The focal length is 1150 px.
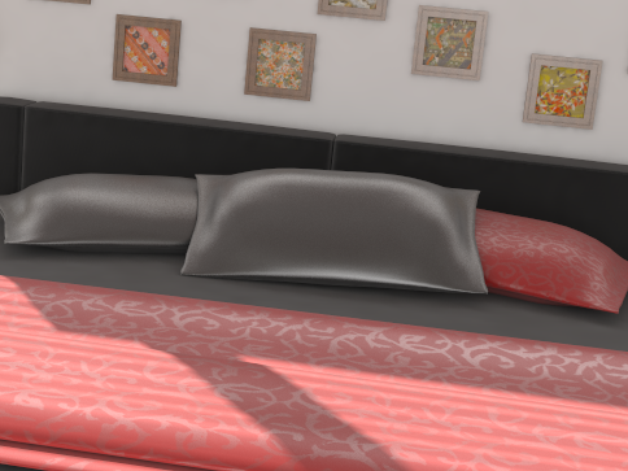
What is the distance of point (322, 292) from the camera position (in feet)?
8.74

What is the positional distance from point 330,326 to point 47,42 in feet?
5.49

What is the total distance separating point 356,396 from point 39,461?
539 millimetres

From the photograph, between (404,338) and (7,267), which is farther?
(7,267)

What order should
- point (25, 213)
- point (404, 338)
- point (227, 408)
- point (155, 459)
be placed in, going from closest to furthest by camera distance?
point (155, 459)
point (227, 408)
point (404, 338)
point (25, 213)

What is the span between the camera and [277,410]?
1.80m

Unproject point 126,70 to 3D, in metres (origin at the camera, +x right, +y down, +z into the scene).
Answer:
(-0.57, -0.50, 3.49)

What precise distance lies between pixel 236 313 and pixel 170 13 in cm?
143

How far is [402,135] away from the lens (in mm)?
3448

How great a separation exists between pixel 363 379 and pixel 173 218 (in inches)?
39.5

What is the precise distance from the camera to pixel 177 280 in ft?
8.63

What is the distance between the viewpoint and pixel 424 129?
3439 millimetres

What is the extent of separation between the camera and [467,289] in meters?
2.67

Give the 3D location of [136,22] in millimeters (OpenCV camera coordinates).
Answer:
(-535, -643, 3445)

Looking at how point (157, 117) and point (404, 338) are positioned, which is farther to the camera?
point (157, 117)

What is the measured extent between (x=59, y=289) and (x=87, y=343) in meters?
0.36

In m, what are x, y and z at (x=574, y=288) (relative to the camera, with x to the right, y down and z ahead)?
(0.60, 0.12, 2.70)

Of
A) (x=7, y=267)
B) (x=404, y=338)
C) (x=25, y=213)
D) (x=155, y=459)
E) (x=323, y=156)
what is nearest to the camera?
(x=155, y=459)

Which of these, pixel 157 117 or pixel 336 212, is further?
pixel 157 117

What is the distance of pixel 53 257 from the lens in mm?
2719

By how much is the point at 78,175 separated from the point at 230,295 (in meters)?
0.64

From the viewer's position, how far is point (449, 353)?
7.27 feet

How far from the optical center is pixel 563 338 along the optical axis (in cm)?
251
